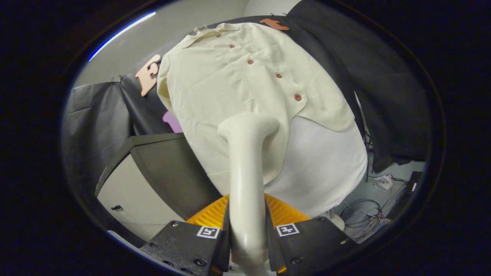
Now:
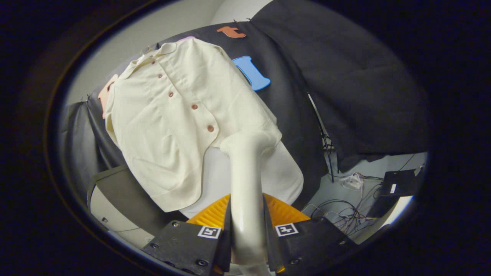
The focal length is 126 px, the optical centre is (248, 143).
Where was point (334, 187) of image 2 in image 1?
[367, 187]
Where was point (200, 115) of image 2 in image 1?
[286, 84]
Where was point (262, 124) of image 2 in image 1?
[341, 103]
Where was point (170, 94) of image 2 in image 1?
[249, 61]
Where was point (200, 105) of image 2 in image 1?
[284, 75]
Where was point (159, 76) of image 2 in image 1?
[231, 46]
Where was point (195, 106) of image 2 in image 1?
[279, 75]
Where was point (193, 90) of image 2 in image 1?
[272, 62]
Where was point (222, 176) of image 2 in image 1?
[307, 149]
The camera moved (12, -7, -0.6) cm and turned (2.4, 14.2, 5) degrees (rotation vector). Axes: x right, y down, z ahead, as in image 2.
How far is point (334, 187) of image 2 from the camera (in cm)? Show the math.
In image 1: (367, 187)
Lens distortion: too large to triangulate
Depth: about 91.2 cm
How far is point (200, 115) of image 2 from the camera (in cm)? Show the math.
In image 1: (286, 84)
Lens distortion: too large to triangulate
Depth: about 27.3 cm
